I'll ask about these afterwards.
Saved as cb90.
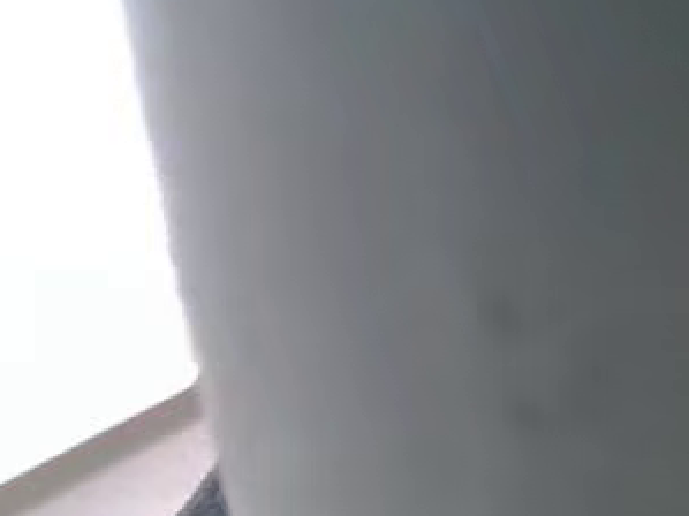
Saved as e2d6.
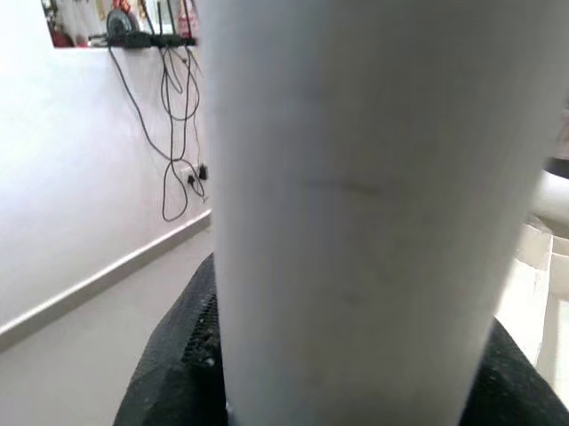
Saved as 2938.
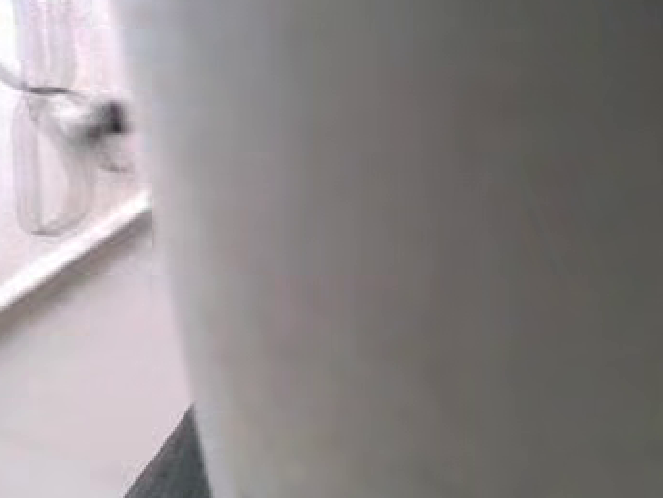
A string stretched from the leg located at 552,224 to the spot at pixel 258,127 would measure 36 mm.
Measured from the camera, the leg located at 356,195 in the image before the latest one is 50 mm away.
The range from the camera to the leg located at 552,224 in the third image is 78 mm.
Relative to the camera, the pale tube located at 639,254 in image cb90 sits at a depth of 47 mm.
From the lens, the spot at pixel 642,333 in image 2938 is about 77 mm away.
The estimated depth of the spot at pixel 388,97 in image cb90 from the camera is 49 mm.
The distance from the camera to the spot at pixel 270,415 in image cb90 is 65 mm.
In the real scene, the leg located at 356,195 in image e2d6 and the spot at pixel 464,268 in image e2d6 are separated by 22 mm, point to point.
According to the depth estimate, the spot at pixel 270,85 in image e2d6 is 48 mm from the camera.
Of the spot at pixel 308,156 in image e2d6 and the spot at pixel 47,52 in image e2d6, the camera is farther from the spot at pixel 47,52 in image e2d6.
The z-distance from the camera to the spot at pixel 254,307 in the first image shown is 62 mm.
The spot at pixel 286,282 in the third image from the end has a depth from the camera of 59 mm.
